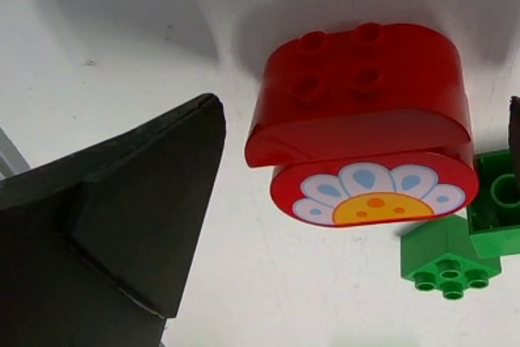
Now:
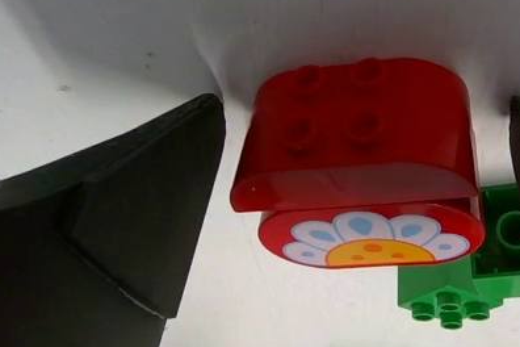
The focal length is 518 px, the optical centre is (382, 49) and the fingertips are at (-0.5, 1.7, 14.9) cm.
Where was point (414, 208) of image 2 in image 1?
[413, 157]
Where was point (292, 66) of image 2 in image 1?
[299, 33]
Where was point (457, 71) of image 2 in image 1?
[449, 35]
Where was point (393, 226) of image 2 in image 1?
[394, 178]
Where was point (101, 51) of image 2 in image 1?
[125, 24]
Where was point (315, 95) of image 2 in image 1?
[320, 56]
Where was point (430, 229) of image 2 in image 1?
[428, 180]
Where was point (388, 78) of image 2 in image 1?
[386, 39]
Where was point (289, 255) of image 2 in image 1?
[298, 214]
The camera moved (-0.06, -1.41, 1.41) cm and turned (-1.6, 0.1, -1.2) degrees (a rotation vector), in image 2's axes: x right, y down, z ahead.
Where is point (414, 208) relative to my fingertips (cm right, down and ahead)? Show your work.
Match in image 1: (413, 157)
Lens distortion: small
Without the rotation = (413, 157) rotated by (1.6, -0.1, 1.2) degrees = (410, 143)
Shift in y = 143 - 208 = -65 px
Pixels from centre = 143 - 49 = 94 px
Depth = (focal length × move down - pixels from centre × move ahead) / shift = (518 × (-1.41) - 94 × 1.41) / (-65) = (-730.38 - 132.54) / (-65) = -862.92 / (-65) = 13.3 cm
Right of the camera = (x - centre x) × depth / focal length = (414 - 382) × 13.3 / 518 = 0.8 cm
Down from the camera = (y - centre y) × depth / focal length = (208 - 49) × 13.3 / 518 = 4.1 cm
From the fingertips = (right, down, depth) - fingertips = (0.8, 4.1, 13.3) - (-0.5, 1.7, 14.9) = (1.3, 2.4, -1.6) cm
Would the fingertips close on that exact spot? maybe
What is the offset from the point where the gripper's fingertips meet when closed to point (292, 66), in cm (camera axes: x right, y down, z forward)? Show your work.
Match in image 1: (299, 33)
Lens distortion: small
Without the rotation = (299, 33) rotated by (1.6, -0.1, 1.2) degrees = (298, 17)
Shift in y = 17 - 66 = -49 px
Pixels from centre = 17 - 49 = -32 px
Depth = (focal length × move down - pixels from centre × move ahead) / shift = (518 × (-1.41) - (-32) × 1.41) / (-49) = (-730.38 - (-45.12)) / (-49) = -685.26 / (-49) = 14.0 cm
Right of the camera = (x - centre x) × depth / focal length = (292 - 382) × 14.0 / 518 = -2.4 cm
Down from the camera = (y - centre y) × depth / focal length = (66 - 49) × 14.0 / 518 = 0.5 cm
From the fingertips = (right, down, depth) - fingertips = (-2.4, 0.5, 14.0) - (-0.5, 1.7, 14.9) = (-1.9, -1.2, -0.9) cm
Would the fingertips close on that exact spot? maybe
